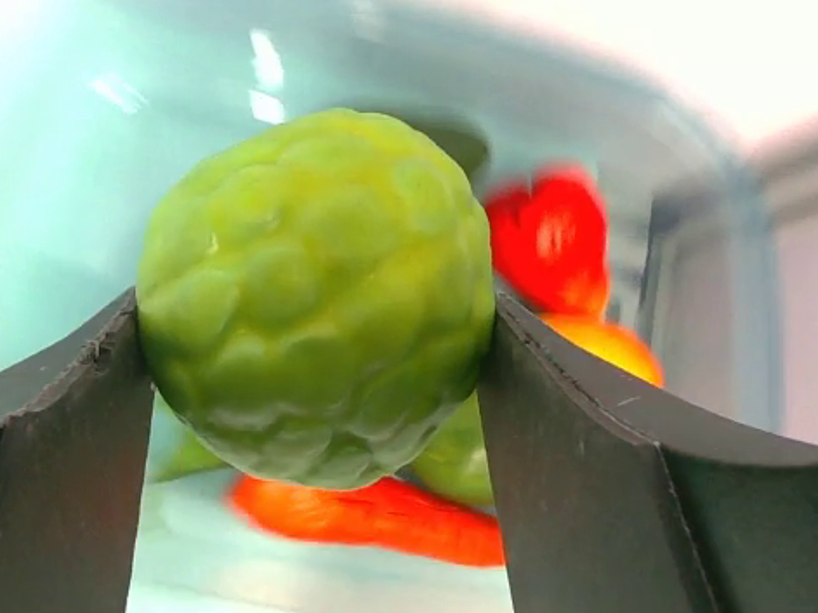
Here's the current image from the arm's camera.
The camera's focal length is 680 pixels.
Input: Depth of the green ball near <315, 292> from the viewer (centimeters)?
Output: 10.5 cm
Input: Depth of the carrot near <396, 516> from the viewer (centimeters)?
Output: 27.9 cm
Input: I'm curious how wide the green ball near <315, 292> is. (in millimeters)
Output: 67 mm
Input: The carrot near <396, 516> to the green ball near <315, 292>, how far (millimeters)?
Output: 209 mm
